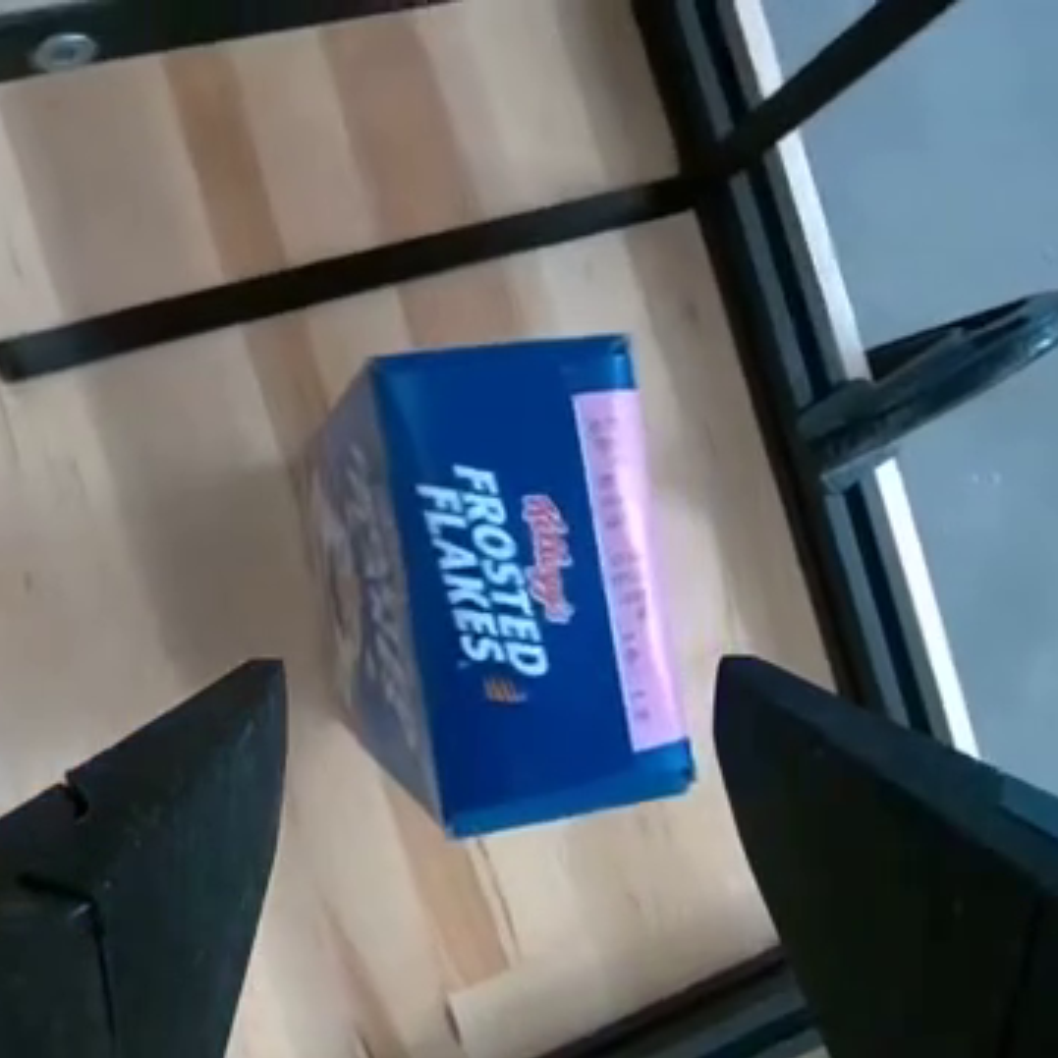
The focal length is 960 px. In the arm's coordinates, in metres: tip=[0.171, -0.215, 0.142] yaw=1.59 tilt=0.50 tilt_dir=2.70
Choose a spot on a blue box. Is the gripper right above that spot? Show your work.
Blue box: at (478, 514)
Spot straight below the gripper: (439, 677)
Offset right in the picture: about 0.005 m
Offset up in the picture: about 0.024 m
Picture right, in the arm's axes = (cos(yaw), sin(yaw)) = (cos(1.59), sin(1.59)) = (-0.019, 1.000)
Picture up, in the arm's axes = (-sin(yaw), cos(yaw)) = (-1.000, -0.019)
Move = offset right * picture right + offset up * picture up = 0.005 * (-0.019, 1.000) + 0.024 * (-1.000, -0.019) = (-0.024, 0.005) m
Goal = tip + move = (0.171, -0.215) + (-0.024, 0.005) = (0.147, -0.210) m
Length of the move = sqrt((-0.024)^2 + 0.005^2) = 0.025 m
Lined up (within 0.02 m)? 0.025 >= 0.02, so no
